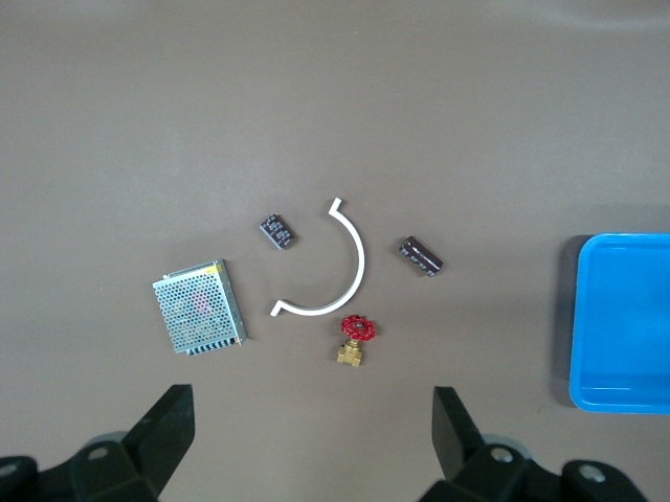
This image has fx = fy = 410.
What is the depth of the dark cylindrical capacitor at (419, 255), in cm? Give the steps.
Real size: about 6.8 cm
Edges: (402, 241), (438, 271)
Size in the image = sqrt((438 - 402)^2 + (271 - 241)^2) = 47 px
Depth = focal length * real size / size in the image = 410 * 6.8 / 47 = 59.3 cm
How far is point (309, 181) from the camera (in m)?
0.602
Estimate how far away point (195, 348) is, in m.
0.612
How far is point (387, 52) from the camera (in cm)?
57.8
